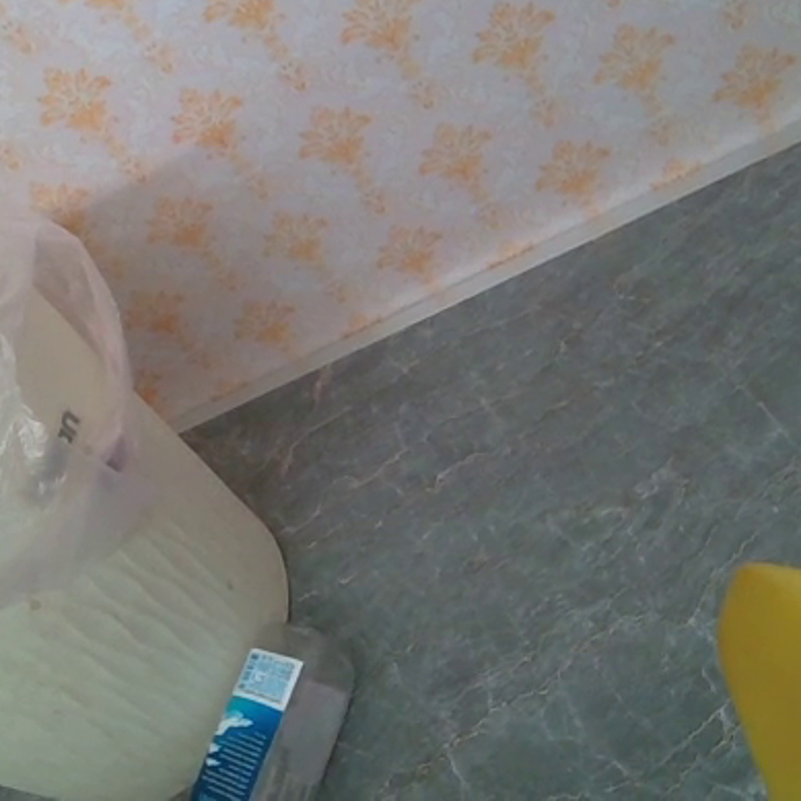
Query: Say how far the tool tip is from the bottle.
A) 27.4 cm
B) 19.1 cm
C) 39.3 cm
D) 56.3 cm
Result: C
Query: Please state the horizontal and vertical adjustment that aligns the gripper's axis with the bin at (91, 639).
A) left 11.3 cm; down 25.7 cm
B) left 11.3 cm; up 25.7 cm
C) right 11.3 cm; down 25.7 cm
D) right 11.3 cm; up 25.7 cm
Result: A
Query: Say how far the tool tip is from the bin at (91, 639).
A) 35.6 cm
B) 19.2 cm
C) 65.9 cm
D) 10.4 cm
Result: A
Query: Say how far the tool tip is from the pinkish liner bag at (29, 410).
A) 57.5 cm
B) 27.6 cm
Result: B
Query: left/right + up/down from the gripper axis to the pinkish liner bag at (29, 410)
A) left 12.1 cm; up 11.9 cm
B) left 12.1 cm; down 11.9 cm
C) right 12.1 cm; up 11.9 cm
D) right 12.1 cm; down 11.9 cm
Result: B
